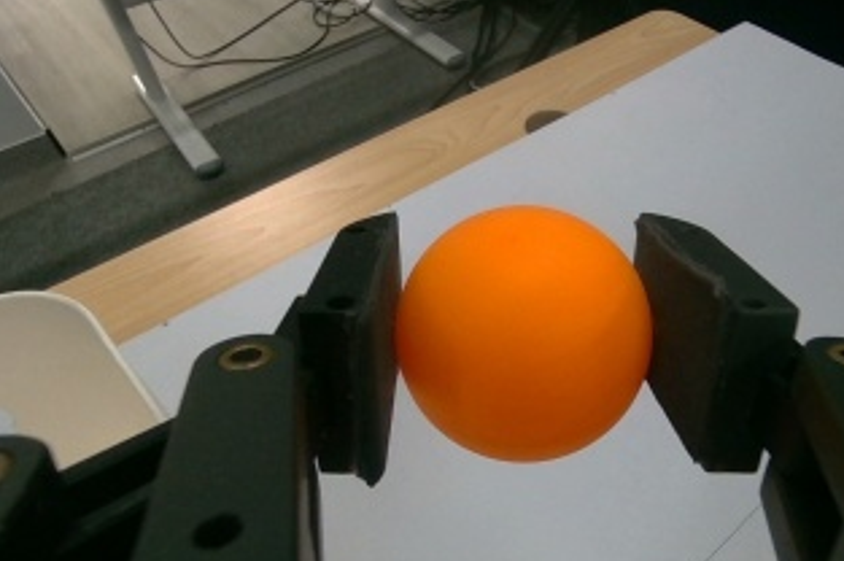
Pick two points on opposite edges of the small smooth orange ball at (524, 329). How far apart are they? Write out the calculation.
Physical span ≈ 4.6 cm
Edge pixels: (524, 206), (524, 459)
Apparent span = 459 - 206 = 253 px
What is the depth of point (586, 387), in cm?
9.7
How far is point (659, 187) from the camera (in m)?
0.441
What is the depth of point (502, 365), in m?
0.095
